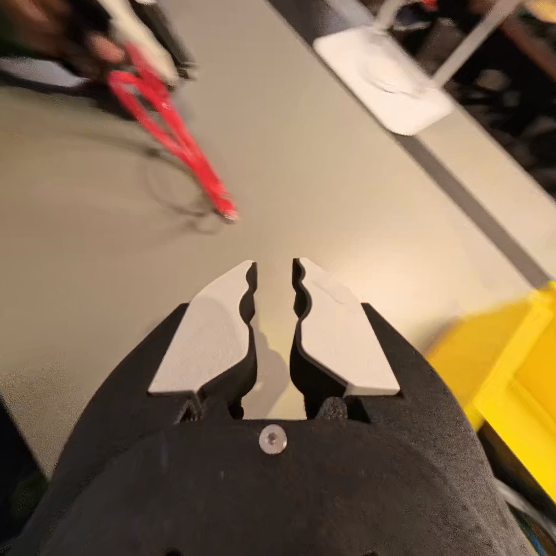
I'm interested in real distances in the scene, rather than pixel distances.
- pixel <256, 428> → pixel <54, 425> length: 10 inches.
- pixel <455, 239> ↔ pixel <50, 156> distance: 21 inches.
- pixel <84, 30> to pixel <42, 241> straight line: 8 inches.
